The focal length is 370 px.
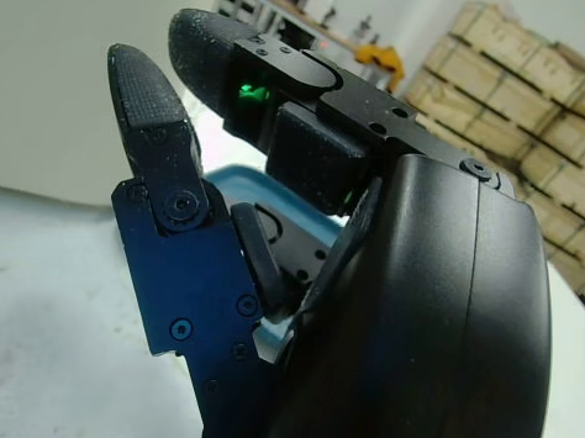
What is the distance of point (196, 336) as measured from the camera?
0.073 m

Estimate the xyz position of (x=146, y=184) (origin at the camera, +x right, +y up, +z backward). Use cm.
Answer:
(-3.1, 0.7, -7.9)

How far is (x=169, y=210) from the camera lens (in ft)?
0.253

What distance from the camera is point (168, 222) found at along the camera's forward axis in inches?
3.01

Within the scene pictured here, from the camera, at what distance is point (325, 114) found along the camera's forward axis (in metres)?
0.091

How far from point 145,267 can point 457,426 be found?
0.062 meters

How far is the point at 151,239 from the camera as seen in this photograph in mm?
76

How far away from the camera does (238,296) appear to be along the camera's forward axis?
2.96 inches

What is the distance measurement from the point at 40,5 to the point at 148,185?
0.487ft

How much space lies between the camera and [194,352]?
7.2cm

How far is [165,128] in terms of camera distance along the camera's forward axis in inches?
3.25

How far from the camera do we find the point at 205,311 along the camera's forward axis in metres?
0.074

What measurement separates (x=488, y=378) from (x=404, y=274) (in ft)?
0.061

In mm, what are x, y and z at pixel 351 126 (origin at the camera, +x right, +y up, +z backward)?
(14, 22, -89)

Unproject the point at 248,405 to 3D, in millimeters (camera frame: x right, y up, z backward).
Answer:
(-9, -37, -71)
